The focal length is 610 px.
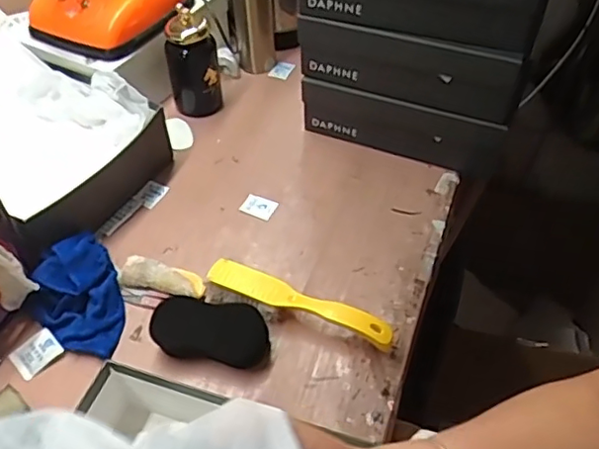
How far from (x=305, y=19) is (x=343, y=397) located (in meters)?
0.491

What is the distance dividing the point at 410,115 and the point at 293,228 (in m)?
0.229

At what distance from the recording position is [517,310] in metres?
1.435

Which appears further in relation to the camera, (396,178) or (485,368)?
(485,368)

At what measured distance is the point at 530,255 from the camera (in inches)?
52.56

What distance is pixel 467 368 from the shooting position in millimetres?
1019

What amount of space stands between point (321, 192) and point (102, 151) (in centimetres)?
31.2

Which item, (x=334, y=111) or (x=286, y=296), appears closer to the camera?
(x=286, y=296)

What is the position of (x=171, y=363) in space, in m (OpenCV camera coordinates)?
(-0.143, 0.156, 0.681)

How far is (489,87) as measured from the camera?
2.491ft

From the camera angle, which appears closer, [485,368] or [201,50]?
[201,50]

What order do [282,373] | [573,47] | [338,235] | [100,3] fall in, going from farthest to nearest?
[573,47] > [100,3] > [338,235] > [282,373]

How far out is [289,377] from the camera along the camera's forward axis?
670 millimetres

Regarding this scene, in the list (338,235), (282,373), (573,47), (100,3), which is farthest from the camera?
(573,47)

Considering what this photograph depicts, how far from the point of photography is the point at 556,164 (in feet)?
3.762

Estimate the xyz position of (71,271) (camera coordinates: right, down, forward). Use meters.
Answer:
(-0.265, 0.055, 0.708)

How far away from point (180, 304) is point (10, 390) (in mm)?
203

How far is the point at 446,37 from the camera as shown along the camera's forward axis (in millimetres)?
761

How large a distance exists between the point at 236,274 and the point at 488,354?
1.670 feet

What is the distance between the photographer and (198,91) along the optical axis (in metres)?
0.957

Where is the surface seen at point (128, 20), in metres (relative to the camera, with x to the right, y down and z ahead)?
(-0.259, -0.309, 0.920)

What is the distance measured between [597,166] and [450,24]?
56.8 cm

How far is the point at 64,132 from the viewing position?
0.864 m
